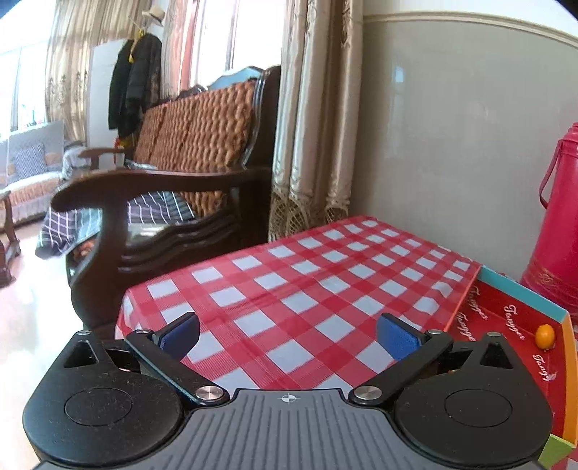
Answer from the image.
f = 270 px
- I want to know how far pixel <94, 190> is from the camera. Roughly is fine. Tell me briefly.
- 437 mm from the camera.
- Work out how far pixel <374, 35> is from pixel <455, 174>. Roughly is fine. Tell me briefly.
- Approximately 410 mm.
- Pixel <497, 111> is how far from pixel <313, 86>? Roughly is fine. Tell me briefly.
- I get 407 mm.
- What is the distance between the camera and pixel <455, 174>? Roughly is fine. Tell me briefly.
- Maybe 476 mm.
